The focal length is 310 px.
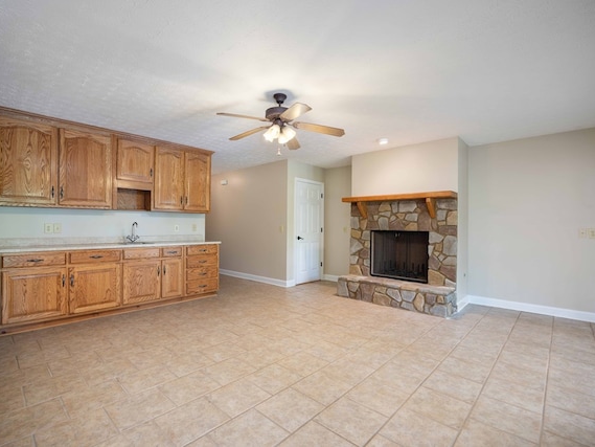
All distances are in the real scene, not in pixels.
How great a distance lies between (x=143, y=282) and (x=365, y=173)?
3.74m

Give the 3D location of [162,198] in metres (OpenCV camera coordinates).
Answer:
(-2.01, -0.37, 4.48)

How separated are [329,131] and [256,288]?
3.51 metres

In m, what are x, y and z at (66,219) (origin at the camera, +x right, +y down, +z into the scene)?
(-2.99, -0.05, 3.86)

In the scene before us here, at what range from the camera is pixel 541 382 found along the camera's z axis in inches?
93.2

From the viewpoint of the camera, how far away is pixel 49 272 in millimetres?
3300

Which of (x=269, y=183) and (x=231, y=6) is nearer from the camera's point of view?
(x=231, y=6)

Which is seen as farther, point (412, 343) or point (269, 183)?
point (269, 183)

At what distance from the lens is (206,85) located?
106 inches

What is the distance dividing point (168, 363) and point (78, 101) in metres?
2.72

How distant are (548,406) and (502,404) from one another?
0.29m

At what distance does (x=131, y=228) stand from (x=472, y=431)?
4.51 m

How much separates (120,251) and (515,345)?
14.9 ft

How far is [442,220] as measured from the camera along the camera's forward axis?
4.33 metres

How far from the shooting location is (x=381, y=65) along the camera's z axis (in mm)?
2394

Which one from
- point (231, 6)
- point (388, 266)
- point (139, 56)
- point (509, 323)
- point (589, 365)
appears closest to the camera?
point (231, 6)

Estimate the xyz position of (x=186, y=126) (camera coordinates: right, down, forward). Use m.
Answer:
(-1.39, -1.22, 3.78)

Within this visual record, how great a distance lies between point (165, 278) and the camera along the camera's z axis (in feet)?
14.1

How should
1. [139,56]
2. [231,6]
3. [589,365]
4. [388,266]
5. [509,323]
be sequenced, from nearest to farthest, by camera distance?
1. [231,6]
2. [139,56]
3. [589,365]
4. [509,323]
5. [388,266]

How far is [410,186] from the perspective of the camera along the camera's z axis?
4636 mm

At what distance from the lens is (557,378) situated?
2436 mm

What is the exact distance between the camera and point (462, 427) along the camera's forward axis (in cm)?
182
